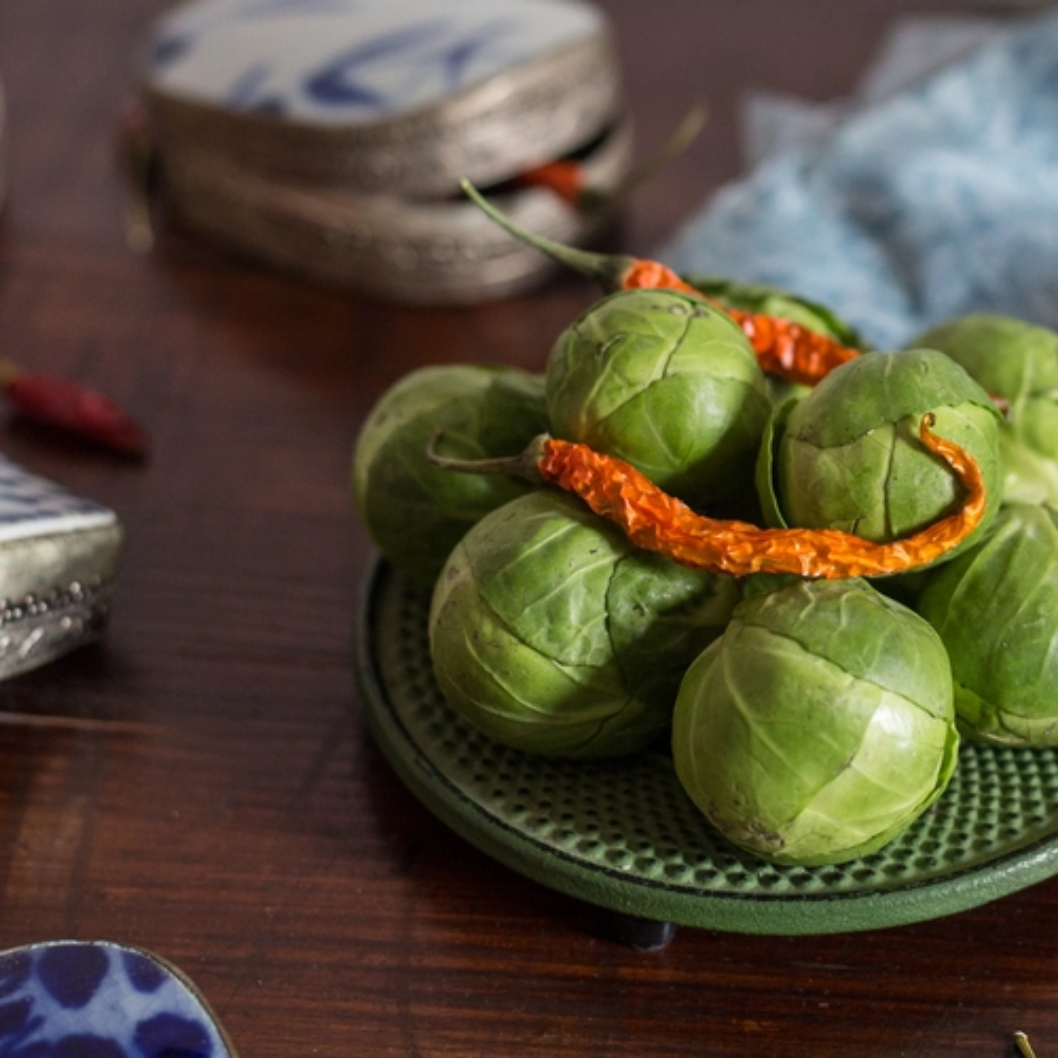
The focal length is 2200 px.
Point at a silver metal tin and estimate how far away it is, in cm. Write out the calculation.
Position in the image: (386, 231)
Edges: (178, 214), (589, 235)
Size in the image = sqrt((589 - 178)**2 + (235 - 214)**2) = 412 px
Physical size ~ 8.3 cm
Depth = focal length * physical size / size in the image = 2200 * 8.3 / 412 = 44.3 cm
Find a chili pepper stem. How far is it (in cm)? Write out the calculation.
Position in the image: (557, 250)
Edges: (460, 185), (621, 280)
Size in the image = sqrt((621 - 460)**2 + (280 - 185)**2) = 187 px
Physical size ~ 2.6 cm
Depth = focal length * physical size / size in the image = 2200 * 2.6 / 187 = 30.6 cm
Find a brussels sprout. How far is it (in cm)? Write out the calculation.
Position in the image: (568, 629)
Edges: (432, 608), (699, 650)
Size in the image = sqrt((699 - 432)**2 + (650 - 608)**2) = 270 px
Physical size ~ 3.3 cm
Depth = focal length * physical size / size in the image = 2200 * 3.3 / 270 = 26.9 cm
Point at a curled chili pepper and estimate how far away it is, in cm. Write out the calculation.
Position in the image: (737, 538)
Edges: (428, 453), (957, 542)
Size in the image = sqrt((957 - 428)**2 + (542 - 453)**2) = 536 px
Physical size ~ 6.4 cm
Depth = focal length * physical size / size in the image = 2200 * 6.4 / 536 = 26.3 cm
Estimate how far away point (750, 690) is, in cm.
25.2
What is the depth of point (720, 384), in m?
0.272
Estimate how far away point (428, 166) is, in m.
0.434
